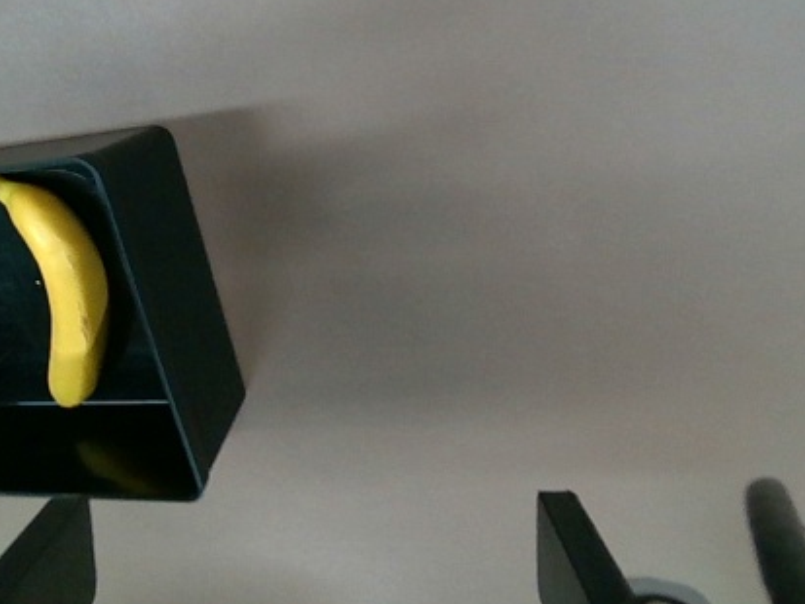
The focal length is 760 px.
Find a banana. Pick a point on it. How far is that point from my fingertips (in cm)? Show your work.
Where the fingertips would meet: at (315, 505), depth ≈ 16.4 cm
Banana: at (73, 271), depth ≈ 51.1 cm
Ahead = object depth - fingertip depth = 51.1 - 16.4 = 34.7 cm
Right of the fingertips ≈ -18.8 cm
Down from the fingertips ≈ -3.2 cm
Total distance = √(ahead² + right² + down²) = √(34.7² + (-18.8)² + (-3.2)²) = 39.6 cm
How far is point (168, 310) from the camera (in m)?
0.467
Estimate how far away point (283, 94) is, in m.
0.473
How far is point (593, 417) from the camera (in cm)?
50.8
